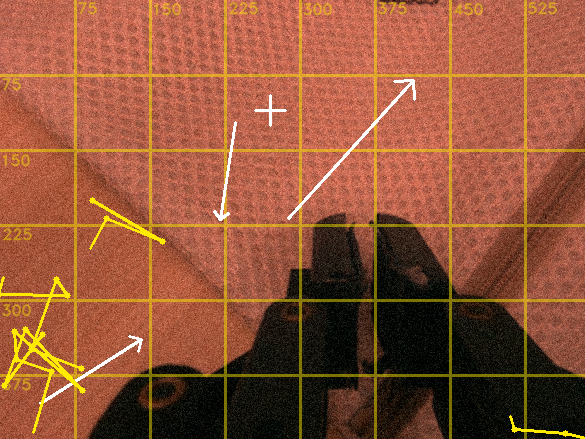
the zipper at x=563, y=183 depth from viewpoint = 110 mm
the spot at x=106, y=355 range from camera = 119 mm
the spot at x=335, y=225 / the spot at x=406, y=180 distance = 33 mm
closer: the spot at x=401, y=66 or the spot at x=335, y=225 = the spot at x=335, y=225
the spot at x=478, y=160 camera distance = 116 mm
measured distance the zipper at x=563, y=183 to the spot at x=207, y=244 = 103 mm
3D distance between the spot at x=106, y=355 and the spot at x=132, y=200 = 48 mm
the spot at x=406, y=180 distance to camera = 116 mm
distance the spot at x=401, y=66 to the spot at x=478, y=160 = 47 mm
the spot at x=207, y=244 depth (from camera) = 102 mm
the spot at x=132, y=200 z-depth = 104 mm
